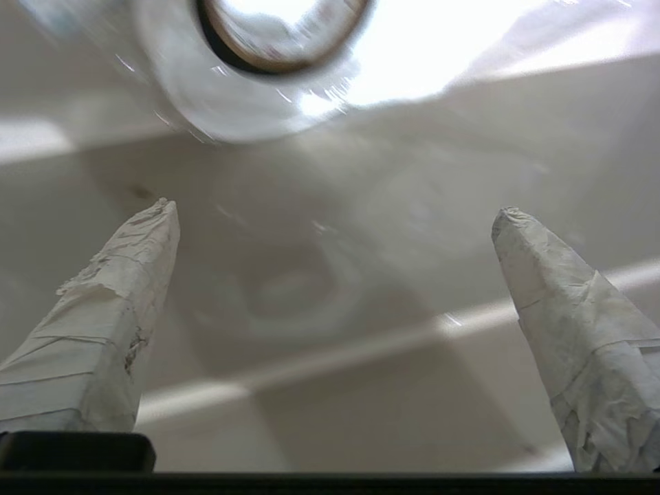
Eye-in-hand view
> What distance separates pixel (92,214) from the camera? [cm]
Somewhere near 21.4 centimetres.
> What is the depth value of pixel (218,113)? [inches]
Pixel (218,113) sits about 8.2 inches away.
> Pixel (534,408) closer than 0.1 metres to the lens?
No
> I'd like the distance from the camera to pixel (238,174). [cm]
Its depth is about 23.6 centimetres.
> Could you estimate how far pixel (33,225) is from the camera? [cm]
20.6 centimetres, roughly.
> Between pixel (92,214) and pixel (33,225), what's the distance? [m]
I'd say 0.028 metres.
